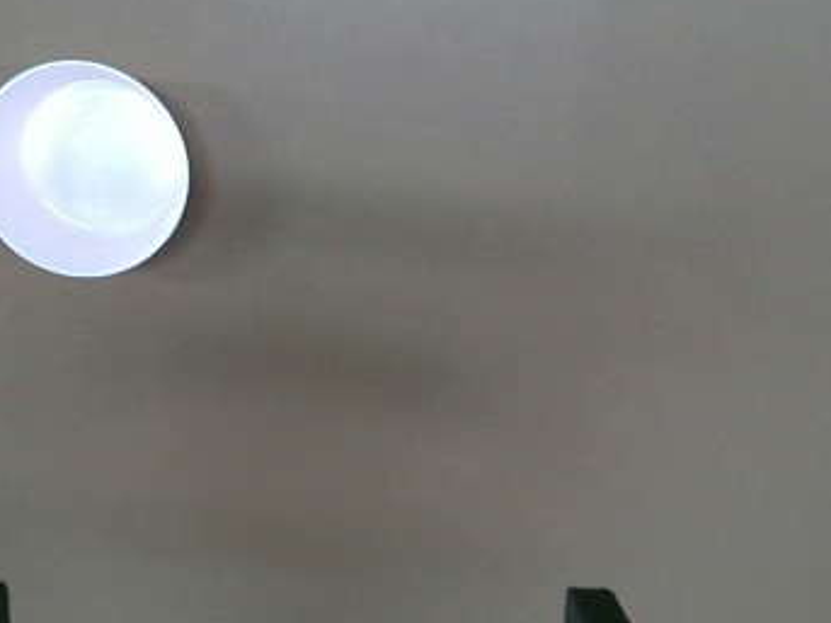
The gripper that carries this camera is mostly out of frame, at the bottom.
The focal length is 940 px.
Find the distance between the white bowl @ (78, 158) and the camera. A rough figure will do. ~557 mm
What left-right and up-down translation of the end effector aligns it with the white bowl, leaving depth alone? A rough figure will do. 152 mm left; 80 mm up
